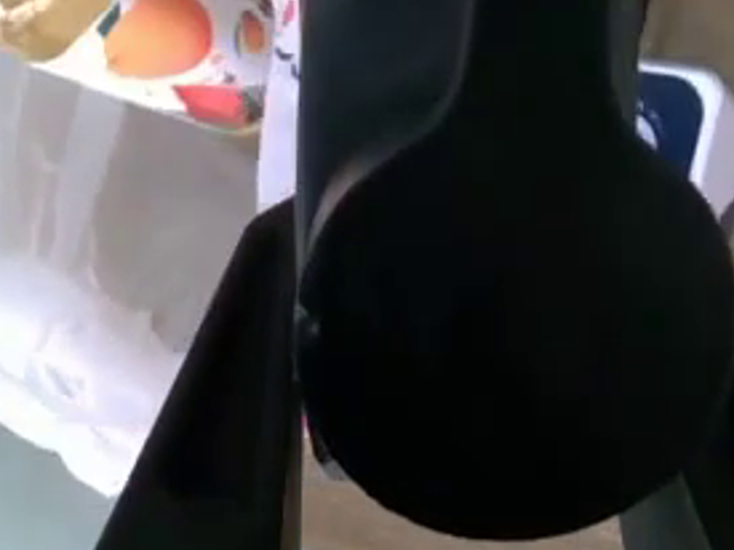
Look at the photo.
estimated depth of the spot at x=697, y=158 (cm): 24.2
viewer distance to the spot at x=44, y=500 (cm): 149.0
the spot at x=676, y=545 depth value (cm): 8.4
